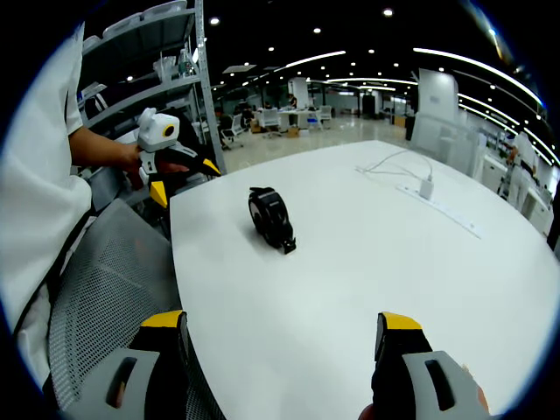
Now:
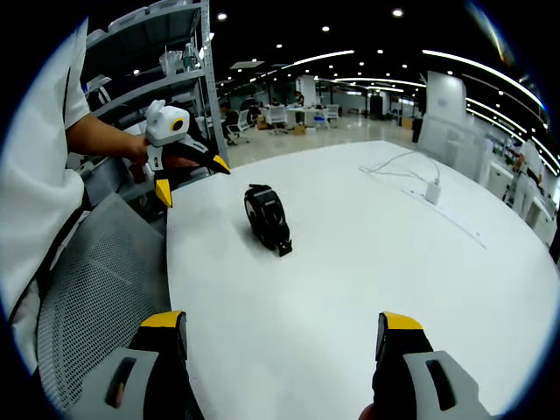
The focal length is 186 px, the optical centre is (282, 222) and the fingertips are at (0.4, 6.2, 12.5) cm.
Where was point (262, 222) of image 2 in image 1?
[267, 222]
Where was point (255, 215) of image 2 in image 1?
[260, 216]
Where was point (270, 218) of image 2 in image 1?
[275, 218]
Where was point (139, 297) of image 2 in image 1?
[150, 300]
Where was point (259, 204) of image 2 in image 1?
[264, 205]
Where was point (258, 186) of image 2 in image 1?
[259, 189]
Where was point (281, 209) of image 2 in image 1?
[284, 209]
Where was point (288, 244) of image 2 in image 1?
[292, 242]
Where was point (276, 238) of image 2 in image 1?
[281, 237]
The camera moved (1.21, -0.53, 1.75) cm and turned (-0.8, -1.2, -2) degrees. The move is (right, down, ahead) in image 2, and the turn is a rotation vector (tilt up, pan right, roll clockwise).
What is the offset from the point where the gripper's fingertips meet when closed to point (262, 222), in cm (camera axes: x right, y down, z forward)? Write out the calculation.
Same point in image 1: (267, 222)
Lens distortion: small
With the camera's turn undone = (267, 222) rotated by (0.8, 1.2, 2) degrees = (271, 219)
Disparity in x = 271 - 262 = 9 px, too small to triangulate
Depth by eye ~ 28.7 cm
Right of the camera = (x - centre x) * depth / focal length = (262 - 282) * 28.7 / 186 = -3.1 cm
Down from the camera = (y - centre y) * depth / focal length = (222 - 222) * 28.7 / 186 = 0.0 cm
Offset = (right, down, depth) - fingertips = (-3.1, 0.0, 28.7) - (0.4, 6.2, 12.5) = (-3.5, -6.2, 16.2) cm
Would the fingertips close on that exact spot? no
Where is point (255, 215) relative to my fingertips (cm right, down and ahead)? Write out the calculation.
Same point in image 1: (260, 216)
Lens distortion: small
With the camera's turn undone = (260, 216) rotated by (0.8, 1.2, 2) degrees = (264, 213)
Disparity in x = 264 - 255 = 9 px, too small to triangulate
Depth by eye ~ 30.1 cm
Right of the camera ~ -4.5 cm
Down from the camera ~ -1.0 cm
Offset = (right, down, depth) - fingertips = (-4.5, -1.0, 30.1) - (0.4, 6.2, 12.5) = (-4.9, -7.2, 17.6) cm
Would the fingertips close on that exact spot? no
